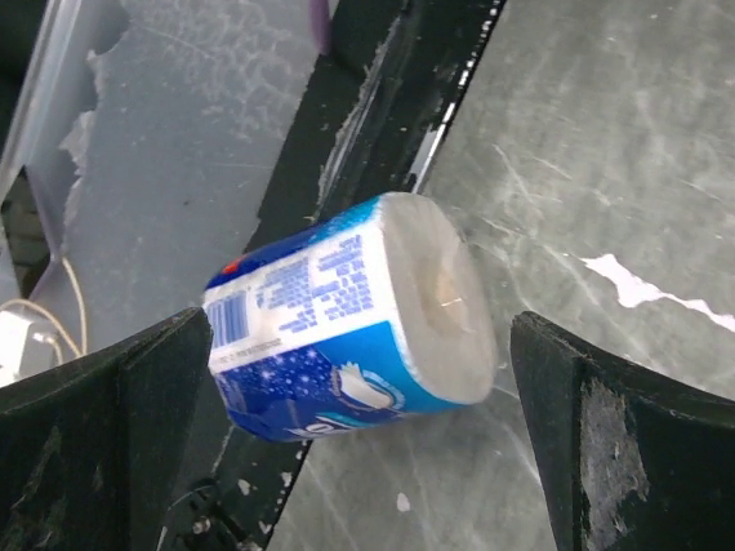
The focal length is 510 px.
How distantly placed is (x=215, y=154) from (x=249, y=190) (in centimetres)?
5.3

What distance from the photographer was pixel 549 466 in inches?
4.74

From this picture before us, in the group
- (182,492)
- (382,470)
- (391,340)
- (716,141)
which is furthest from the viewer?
(182,492)

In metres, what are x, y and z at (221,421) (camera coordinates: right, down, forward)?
(-0.109, 0.109, 0.384)

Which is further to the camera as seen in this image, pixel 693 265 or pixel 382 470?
pixel 382 470

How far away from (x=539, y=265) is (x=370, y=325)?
0.379 feet

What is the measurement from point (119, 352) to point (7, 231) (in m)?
0.616

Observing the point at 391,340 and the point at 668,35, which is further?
the point at 668,35

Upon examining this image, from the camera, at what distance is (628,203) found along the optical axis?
24.5 centimetres

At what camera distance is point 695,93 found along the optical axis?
231 mm

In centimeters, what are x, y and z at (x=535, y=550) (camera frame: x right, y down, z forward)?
(8.6, 14.0, 25.9)

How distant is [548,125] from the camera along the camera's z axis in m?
0.269

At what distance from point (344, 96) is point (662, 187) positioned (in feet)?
0.667

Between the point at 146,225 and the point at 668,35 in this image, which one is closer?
the point at 668,35

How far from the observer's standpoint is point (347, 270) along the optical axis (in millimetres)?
206

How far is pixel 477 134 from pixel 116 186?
362 millimetres

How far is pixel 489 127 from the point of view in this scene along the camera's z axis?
0.288m

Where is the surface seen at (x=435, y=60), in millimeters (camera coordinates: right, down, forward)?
(42, -133, 308)

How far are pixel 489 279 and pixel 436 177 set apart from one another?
0.230 ft

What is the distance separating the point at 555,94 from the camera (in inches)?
10.55

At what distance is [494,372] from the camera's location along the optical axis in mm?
256

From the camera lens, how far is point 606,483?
0.301 feet

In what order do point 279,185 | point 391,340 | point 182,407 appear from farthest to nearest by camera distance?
1. point 279,185
2. point 391,340
3. point 182,407
